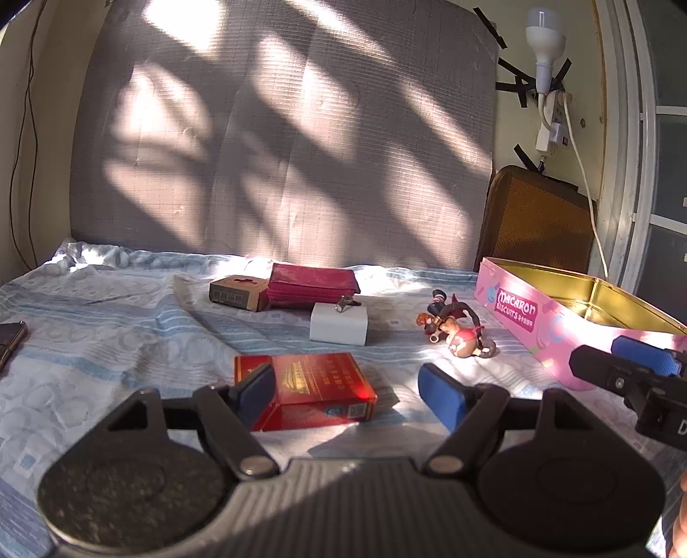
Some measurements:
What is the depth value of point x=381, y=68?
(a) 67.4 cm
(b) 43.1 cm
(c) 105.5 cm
b
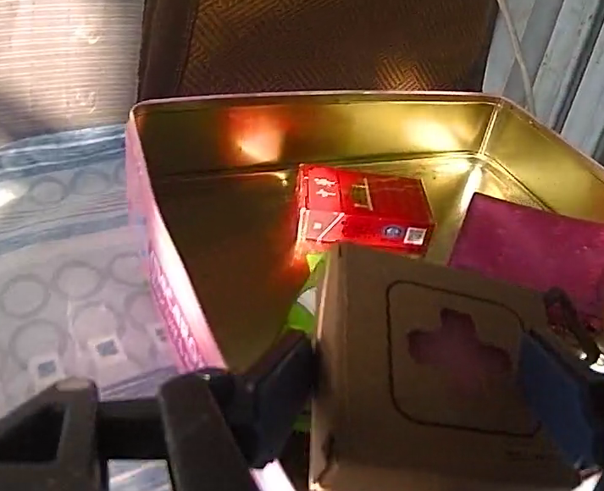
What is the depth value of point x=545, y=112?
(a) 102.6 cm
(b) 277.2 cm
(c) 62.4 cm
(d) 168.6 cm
c
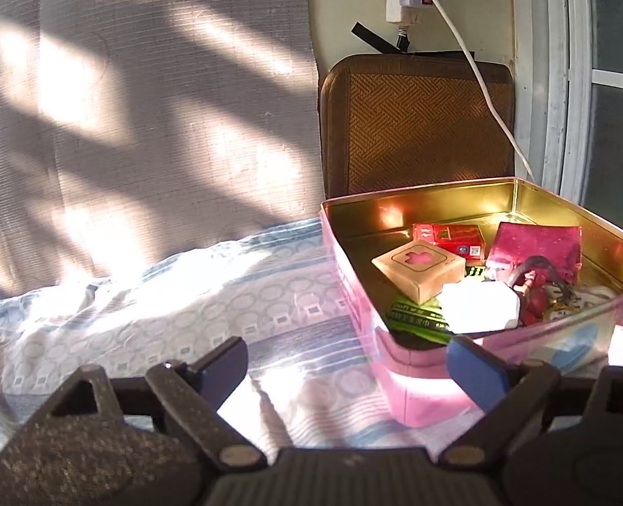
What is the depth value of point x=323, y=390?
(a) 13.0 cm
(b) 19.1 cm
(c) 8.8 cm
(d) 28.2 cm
d
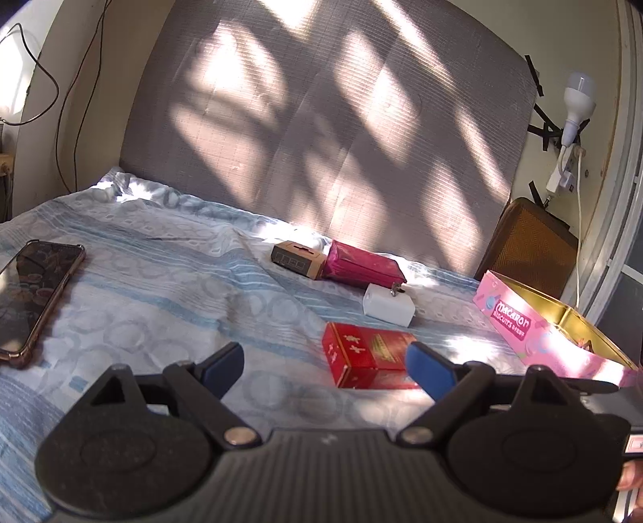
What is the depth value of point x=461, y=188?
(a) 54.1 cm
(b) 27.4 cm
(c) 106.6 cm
a
